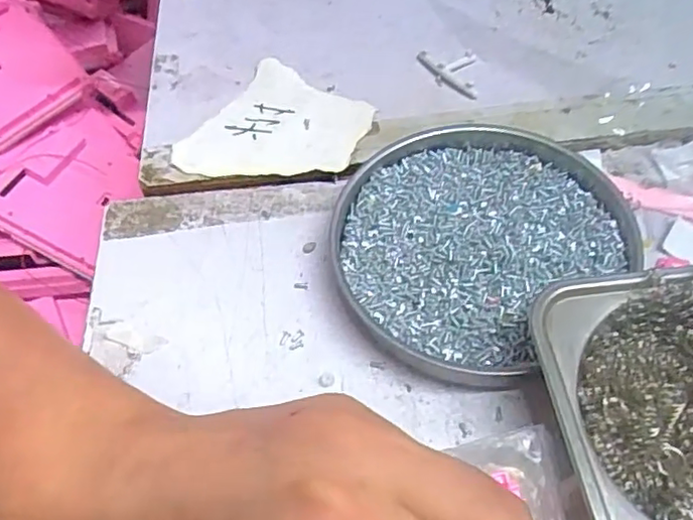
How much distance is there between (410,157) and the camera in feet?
1.088

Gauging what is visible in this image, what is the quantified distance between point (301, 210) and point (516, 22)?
0.639 ft

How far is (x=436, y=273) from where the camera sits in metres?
0.307

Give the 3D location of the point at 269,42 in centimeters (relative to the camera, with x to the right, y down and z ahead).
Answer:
(-4.9, -13.8, 40.5)

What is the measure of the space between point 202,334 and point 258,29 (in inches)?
8.59

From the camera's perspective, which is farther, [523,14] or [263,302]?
[523,14]

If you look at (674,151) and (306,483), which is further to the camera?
(674,151)

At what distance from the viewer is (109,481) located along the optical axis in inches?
6.50

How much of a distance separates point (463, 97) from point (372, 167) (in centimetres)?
8.4

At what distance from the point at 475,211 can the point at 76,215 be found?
433 millimetres

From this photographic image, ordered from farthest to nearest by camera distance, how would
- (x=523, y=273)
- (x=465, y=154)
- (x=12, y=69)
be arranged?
(x=12, y=69), (x=465, y=154), (x=523, y=273)

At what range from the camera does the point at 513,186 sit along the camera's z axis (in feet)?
1.063

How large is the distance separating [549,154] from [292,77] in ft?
0.521

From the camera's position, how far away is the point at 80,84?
0.663m

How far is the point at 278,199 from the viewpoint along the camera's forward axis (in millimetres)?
343

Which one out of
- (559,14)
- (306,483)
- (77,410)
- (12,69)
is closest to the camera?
(306,483)

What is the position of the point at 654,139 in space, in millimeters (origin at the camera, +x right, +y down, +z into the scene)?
(167, -65, 346)

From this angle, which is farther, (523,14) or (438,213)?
(523,14)

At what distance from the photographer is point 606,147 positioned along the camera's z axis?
34.5cm

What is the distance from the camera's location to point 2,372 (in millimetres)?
198

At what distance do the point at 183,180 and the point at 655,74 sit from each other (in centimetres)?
27.5

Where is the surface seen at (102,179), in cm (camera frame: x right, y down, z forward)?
(-23.7, -7.8, 61.9)

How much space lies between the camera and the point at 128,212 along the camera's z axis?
0.342 m
